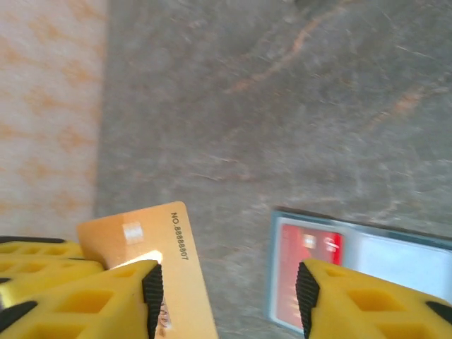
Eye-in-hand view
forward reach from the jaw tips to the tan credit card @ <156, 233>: 3.8 centimetres.
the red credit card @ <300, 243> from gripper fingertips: 15.9 centimetres.
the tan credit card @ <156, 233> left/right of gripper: Left.
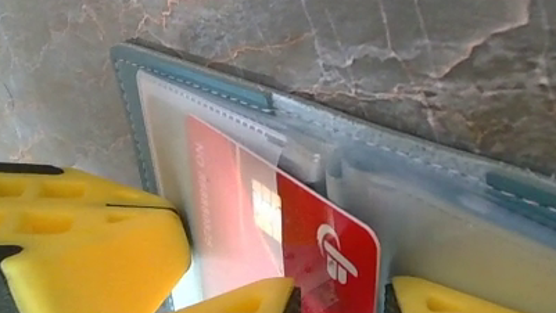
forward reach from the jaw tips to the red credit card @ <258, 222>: 1.8 centimetres.
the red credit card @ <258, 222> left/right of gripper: Left.
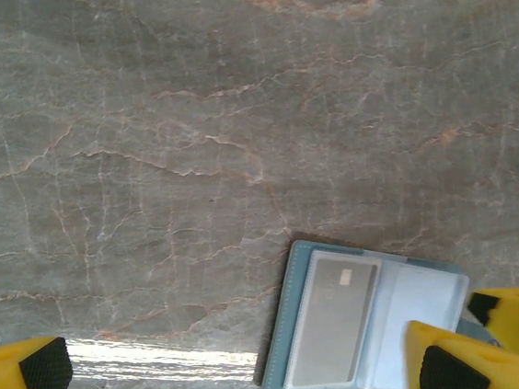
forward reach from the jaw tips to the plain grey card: 11.4 centimetres.
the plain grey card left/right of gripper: Right.
